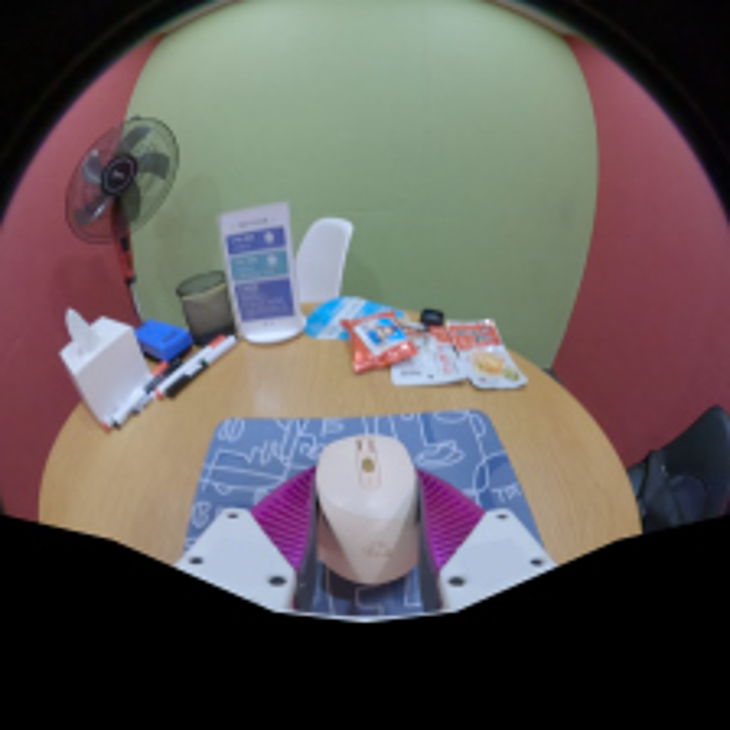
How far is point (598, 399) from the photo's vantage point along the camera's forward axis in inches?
41.88

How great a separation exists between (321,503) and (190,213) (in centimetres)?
131.3

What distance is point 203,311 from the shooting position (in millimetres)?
374

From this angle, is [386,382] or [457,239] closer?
[386,382]

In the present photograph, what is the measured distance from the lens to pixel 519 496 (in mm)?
214

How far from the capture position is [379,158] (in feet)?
2.851

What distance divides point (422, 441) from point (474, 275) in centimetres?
110.2

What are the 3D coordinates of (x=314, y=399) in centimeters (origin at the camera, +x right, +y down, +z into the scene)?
(-5.9, 4.0, 32.4)

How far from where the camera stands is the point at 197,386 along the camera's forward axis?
33.3 cm

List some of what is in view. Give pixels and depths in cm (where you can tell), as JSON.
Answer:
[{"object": "white chair", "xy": [327, 262], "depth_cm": 79.6}, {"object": "fan", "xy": [122, 180]}, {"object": "blue-lidded jar", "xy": [161, 340], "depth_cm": 34.7}, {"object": "card stand", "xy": [255, 268], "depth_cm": 36.1}, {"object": "round wooden table", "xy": [539, 457], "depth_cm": 25.2}, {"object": "white box", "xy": [105, 353]}]

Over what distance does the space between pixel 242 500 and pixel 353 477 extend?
146 millimetres

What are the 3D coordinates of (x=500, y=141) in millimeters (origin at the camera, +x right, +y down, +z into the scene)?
(552, -910, 784)

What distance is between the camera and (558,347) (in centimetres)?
141.8

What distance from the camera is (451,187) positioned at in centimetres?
93.7

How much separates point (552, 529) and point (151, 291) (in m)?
1.679

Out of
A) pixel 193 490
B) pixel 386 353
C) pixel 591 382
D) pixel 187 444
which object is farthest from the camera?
pixel 591 382

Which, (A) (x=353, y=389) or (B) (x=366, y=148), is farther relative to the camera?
(B) (x=366, y=148)

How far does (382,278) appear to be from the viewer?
1.183 meters
